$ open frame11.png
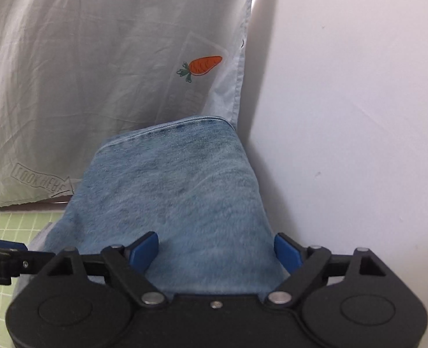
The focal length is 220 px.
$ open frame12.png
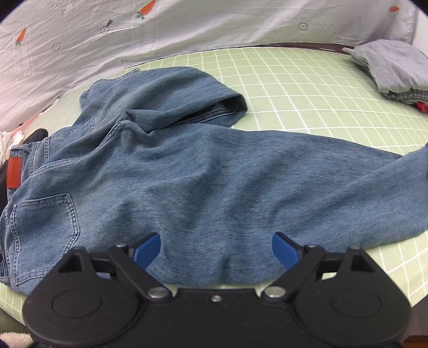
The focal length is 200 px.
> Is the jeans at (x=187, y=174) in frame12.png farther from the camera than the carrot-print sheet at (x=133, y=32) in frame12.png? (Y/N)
N
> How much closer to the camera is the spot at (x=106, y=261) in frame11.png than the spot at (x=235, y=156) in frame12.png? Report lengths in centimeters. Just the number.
17.8
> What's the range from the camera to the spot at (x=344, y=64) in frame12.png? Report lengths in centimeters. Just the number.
42.4
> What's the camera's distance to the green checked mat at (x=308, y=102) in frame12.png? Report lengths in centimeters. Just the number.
31.9
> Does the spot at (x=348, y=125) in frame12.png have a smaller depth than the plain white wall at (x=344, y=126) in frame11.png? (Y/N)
N
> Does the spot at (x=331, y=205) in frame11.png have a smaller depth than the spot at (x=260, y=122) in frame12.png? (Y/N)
Y
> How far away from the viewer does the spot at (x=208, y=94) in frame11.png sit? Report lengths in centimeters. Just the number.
30.4
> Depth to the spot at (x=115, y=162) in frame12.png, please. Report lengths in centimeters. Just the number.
24.6
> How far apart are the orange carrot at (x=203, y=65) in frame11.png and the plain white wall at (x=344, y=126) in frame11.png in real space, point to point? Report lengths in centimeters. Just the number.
20.1
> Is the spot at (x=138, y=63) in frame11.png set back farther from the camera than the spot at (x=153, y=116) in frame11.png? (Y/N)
N
